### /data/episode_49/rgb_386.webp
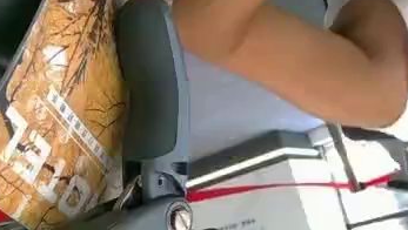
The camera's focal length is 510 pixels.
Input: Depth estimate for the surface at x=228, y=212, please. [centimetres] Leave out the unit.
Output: 557
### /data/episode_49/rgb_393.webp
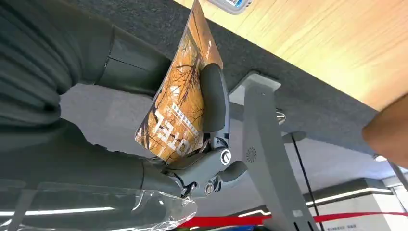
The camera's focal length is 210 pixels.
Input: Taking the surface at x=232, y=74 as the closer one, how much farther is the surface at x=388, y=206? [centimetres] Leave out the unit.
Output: 262
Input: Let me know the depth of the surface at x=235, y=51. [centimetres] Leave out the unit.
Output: 125
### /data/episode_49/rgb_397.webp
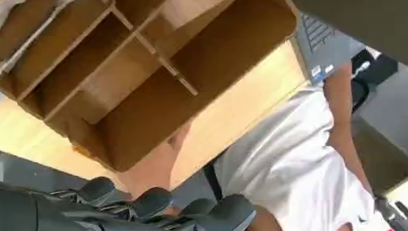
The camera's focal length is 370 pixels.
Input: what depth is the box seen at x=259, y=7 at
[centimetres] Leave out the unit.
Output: 31
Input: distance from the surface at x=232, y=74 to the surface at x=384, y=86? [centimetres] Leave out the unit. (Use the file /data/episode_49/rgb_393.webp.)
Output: 108
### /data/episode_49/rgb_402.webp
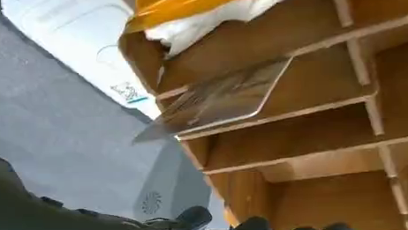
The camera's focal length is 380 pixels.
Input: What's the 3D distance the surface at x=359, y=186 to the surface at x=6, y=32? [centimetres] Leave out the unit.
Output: 161
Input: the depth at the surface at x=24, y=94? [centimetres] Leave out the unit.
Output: 193
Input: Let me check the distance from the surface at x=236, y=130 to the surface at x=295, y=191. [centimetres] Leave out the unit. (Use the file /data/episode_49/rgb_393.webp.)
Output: 103
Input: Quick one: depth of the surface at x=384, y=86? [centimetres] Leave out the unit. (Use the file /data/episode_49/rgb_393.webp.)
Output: 37
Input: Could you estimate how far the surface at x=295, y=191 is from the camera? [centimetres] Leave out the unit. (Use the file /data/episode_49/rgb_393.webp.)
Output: 110
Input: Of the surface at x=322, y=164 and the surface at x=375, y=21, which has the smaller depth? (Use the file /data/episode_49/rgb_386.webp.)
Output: surface at x=375, y=21
